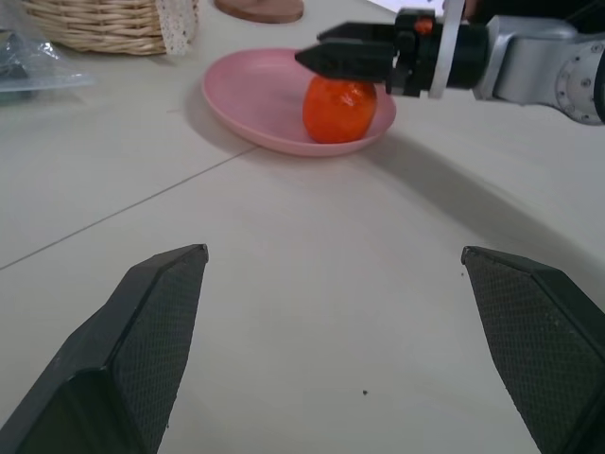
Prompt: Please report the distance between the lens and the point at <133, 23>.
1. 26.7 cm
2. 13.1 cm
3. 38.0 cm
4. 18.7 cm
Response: 3

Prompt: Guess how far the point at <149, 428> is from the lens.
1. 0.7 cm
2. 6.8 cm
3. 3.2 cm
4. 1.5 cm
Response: 2

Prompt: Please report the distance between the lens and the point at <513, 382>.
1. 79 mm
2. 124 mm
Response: 1

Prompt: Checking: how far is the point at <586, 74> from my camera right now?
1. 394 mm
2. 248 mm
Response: 2

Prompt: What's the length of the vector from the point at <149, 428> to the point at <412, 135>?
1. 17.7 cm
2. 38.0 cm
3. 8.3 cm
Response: 2

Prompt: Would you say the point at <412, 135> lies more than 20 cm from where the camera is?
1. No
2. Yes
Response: 2

